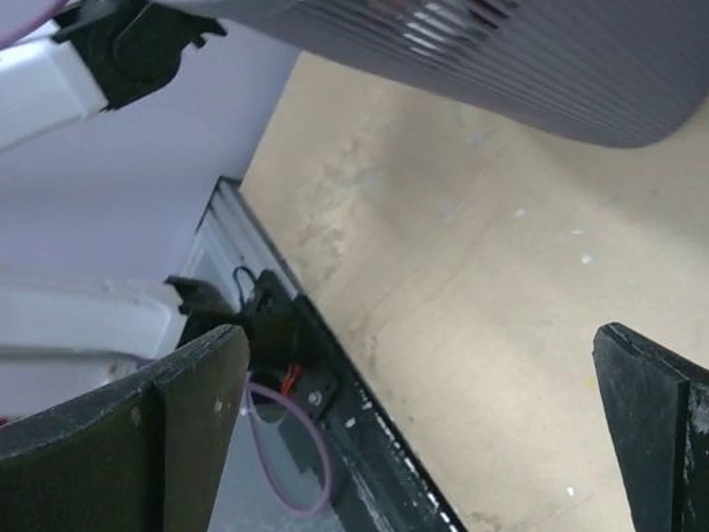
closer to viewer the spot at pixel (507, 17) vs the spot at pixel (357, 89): The spot at pixel (507, 17).
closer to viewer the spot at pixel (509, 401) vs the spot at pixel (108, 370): The spot at pixel (509, 401).
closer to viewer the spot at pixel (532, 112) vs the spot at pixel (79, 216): The spot at pixel (532, 112).
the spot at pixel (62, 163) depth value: 74.8 centimetres.
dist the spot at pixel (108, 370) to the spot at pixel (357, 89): 37.3 centimetres.
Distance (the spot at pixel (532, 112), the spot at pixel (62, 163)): 61.7 centimetres.
